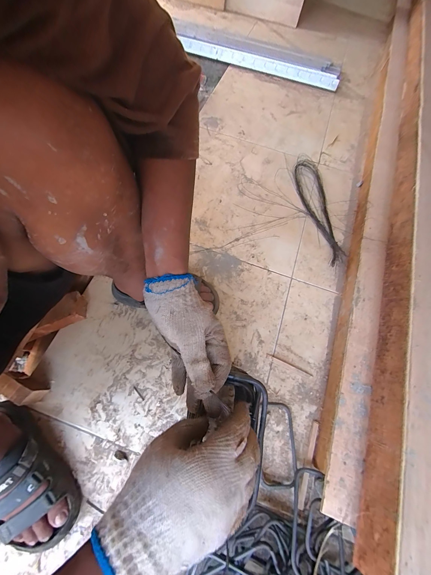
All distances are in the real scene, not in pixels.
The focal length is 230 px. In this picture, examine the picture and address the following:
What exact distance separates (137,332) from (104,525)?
388mm

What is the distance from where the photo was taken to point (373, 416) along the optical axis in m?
0.43

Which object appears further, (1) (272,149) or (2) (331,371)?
(1) (272,149)

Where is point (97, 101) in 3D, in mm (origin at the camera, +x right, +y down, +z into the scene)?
(-84, -132, 161)

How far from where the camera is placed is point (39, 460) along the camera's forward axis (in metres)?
0.40

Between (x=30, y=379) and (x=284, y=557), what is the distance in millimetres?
576

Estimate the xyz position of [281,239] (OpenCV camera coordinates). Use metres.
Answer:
(0.199, -0.143, 0.684)

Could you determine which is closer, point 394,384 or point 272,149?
point 394,384

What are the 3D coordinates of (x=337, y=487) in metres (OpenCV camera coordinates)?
(0.214, 0.352, 0.398)

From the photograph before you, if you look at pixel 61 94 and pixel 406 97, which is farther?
pixel 406 97

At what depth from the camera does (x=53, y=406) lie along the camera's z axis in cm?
47.5

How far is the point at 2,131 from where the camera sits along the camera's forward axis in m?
0.13

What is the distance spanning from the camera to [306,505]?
1.433 feet

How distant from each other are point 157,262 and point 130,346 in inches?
13.67

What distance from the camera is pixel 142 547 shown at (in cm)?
17.1

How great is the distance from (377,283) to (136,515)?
0.64m

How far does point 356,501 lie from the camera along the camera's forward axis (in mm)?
393

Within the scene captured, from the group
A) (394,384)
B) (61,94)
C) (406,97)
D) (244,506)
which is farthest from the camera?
(406,97)

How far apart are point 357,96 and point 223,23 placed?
0.92m

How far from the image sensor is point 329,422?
45.7cm

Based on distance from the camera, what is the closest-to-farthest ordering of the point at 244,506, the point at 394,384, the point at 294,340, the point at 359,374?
the point at 244,506 < the point at 394,384 < the point at 359,374 < the point at 294,340

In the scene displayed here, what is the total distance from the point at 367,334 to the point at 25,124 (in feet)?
2.06

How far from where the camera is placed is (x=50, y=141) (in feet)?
0.46
